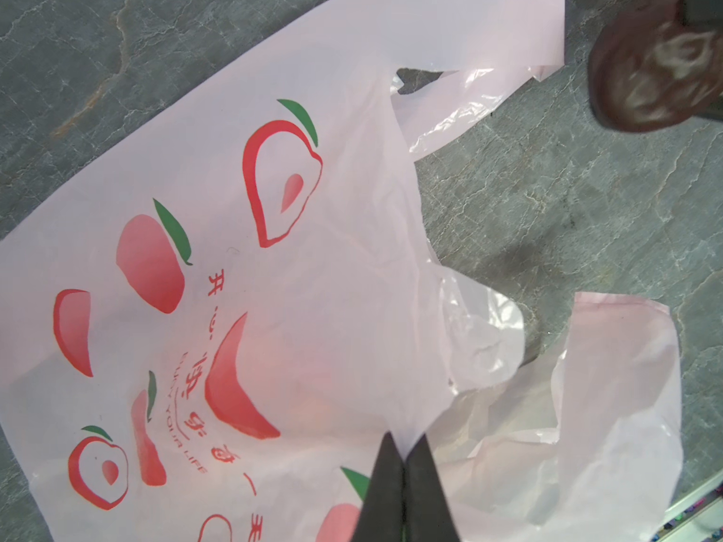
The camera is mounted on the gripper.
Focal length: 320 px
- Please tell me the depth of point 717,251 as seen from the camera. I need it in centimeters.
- 25.1 centimetres.
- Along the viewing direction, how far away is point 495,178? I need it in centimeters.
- 26.5 centimetres.
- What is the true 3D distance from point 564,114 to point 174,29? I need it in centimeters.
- 34.2 centimetres.
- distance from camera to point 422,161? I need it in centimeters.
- 26.9 centimetres.
